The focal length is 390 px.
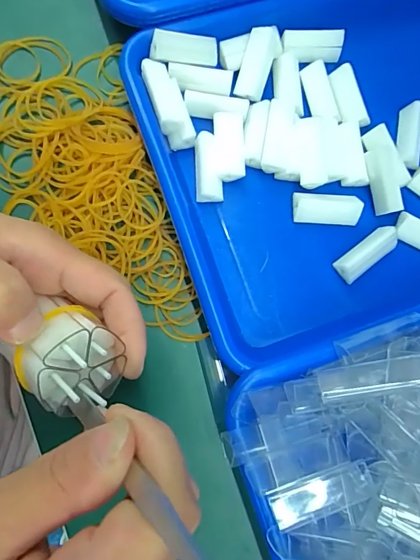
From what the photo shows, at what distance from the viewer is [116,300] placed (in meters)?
0.18

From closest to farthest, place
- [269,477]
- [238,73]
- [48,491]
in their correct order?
1. [48,491]
2. [269,477]
3. [238,73]

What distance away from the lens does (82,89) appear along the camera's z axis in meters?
0.28

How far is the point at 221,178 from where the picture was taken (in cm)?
26.9

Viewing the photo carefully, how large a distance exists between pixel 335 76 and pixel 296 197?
103 mm

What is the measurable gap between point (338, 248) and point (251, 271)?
65mm

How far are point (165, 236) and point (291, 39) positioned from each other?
0.577 feet

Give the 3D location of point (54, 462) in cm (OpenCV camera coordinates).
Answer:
(-4.5, 5.4, 11.6)

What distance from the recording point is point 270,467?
8.58 inches

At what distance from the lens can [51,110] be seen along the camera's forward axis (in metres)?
0.28

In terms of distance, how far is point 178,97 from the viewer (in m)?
0.27

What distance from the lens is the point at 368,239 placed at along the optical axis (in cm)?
27.2

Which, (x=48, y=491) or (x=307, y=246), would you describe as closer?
(x=48, y=491)

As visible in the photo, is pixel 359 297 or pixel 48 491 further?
pixel 359 297

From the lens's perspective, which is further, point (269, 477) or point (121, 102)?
point (121, 102)

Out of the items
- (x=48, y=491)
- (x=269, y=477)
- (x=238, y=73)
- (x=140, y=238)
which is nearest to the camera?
(x=48, y=491)

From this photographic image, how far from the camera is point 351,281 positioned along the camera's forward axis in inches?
10.62

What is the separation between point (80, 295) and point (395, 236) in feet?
0.69

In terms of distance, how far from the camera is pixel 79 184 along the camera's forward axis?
0.26m

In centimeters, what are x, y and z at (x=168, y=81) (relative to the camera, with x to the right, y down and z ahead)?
(-2.8, -13.5, 26.7)

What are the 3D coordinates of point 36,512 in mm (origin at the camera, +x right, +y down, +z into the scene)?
(-49, 66, 112)

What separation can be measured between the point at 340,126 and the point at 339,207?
0.06 m

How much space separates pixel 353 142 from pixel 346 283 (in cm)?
10.2
